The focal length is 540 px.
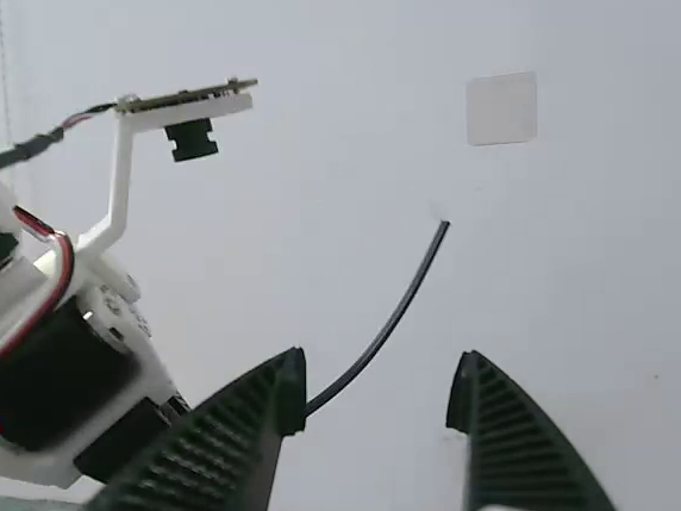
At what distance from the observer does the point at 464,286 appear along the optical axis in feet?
1.480

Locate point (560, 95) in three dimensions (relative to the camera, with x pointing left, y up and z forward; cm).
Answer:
(-16.9, 12.2, 41.1)

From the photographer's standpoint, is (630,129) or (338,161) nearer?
(630,129)

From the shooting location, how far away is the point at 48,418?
5.32 inches

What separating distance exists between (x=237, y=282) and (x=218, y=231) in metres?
0.055

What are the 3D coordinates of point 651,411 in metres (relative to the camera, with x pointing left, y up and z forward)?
(-0.237, -0.119, 0.405)

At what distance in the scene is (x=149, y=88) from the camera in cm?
56.3

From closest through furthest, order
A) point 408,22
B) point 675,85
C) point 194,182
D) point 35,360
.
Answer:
point 35,360, point 675,85, point 408,22, point 194,182

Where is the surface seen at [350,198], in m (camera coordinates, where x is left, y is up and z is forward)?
(-0.009, 0.052, 0.484)

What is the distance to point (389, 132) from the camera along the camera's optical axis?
464 mm

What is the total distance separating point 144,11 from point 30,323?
1.697 ft

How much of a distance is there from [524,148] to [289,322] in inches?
10.40

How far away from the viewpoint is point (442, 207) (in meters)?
0.452

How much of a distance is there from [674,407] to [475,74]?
298 millimetres

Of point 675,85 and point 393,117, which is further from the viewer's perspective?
point 393,117

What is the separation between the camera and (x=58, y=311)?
13.4 centimetres

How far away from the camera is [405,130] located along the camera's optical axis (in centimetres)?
45.9

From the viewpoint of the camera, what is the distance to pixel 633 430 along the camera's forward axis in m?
0.411

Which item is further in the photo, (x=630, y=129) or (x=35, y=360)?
(x=630, y=129)

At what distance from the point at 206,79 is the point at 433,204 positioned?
0.853ft

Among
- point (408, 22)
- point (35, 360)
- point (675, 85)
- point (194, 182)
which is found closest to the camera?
point (35, 360)

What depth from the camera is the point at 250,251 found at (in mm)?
532

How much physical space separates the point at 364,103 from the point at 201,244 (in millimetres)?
221
